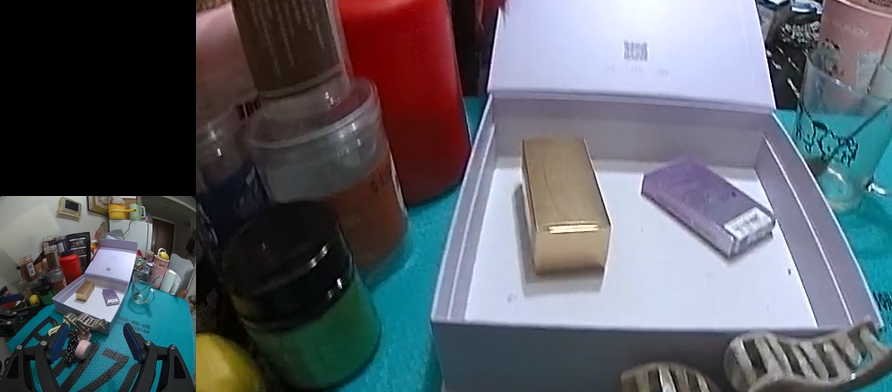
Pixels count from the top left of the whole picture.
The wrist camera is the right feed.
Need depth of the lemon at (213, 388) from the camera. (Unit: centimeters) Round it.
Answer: 22 centimeters or so.
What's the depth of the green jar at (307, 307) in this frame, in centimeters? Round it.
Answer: Roughly 24 centimeters from the viewpoint.
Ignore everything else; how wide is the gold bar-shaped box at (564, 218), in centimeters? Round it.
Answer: roughly 5 centimeters
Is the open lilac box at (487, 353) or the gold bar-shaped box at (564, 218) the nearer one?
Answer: That's the open lilac box.
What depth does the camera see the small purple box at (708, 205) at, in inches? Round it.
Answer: That's 15 inches.
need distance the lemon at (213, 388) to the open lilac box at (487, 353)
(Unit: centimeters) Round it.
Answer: 14 centimeters or so.
